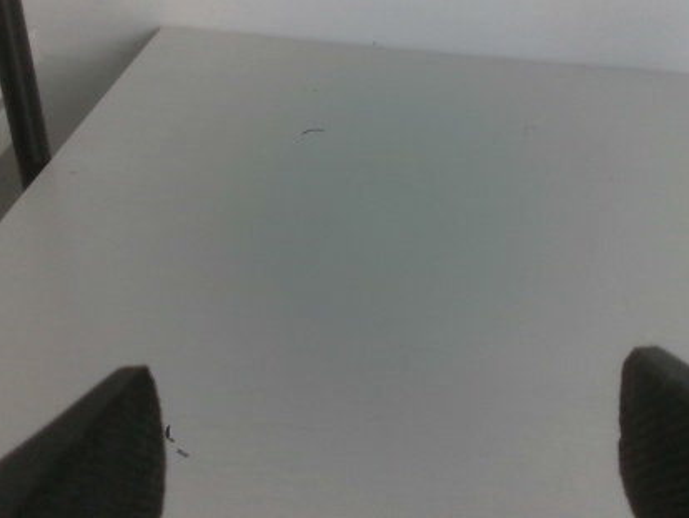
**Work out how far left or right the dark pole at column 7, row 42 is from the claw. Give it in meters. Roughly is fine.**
left: 0.19 meters

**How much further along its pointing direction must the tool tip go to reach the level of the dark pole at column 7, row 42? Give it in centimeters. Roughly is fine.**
about 30 centimeters

